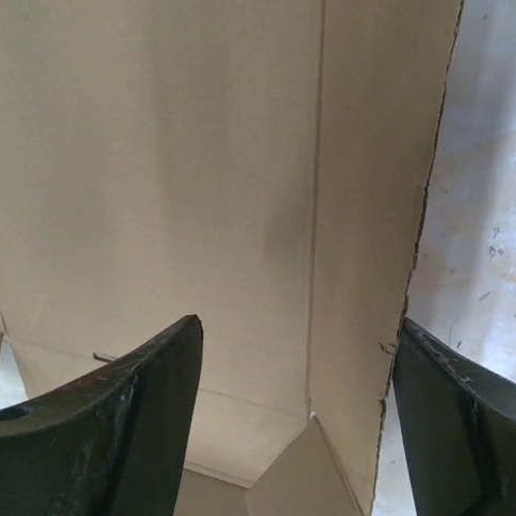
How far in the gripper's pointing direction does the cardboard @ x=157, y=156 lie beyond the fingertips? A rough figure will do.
approximately 7 centimeters
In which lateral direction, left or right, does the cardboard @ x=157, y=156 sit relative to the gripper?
left
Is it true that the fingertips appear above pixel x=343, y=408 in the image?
yes
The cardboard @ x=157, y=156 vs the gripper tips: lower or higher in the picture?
higher
